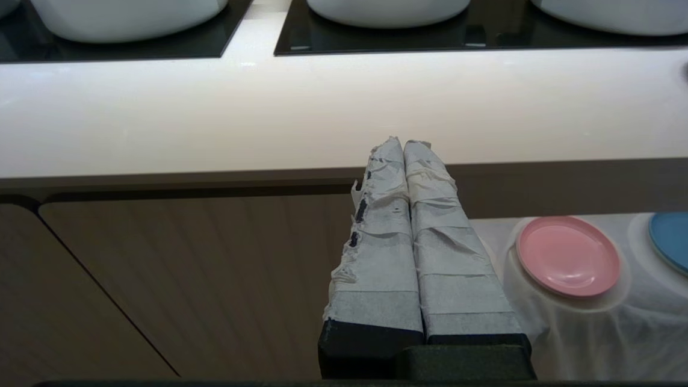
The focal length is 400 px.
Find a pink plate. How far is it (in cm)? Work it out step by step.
Position in the image: (567, 256)
Opposite edges: (518, 256), (618, 256)
Apparent size = 618 − 518 = 100 px
Physical size ≈ 19.8 cm
Depth = focal length × physical size ÷ apparent size = 400 × 19.8 ÷ 100 = 79.2 cm
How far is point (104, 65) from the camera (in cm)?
61.1
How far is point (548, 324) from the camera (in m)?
0.75
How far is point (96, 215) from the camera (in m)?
0.46
